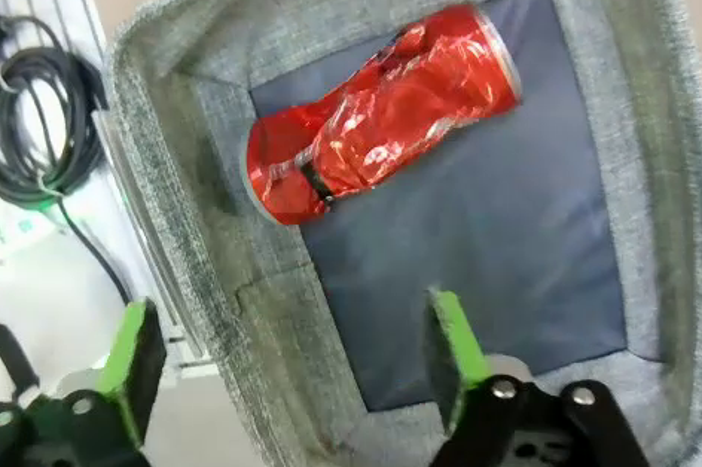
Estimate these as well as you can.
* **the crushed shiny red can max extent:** 13.1 centimetres
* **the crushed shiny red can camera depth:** 23.2 centimetres
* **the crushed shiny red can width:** 4.9 centimetres
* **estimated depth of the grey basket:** 19.9 centimetres
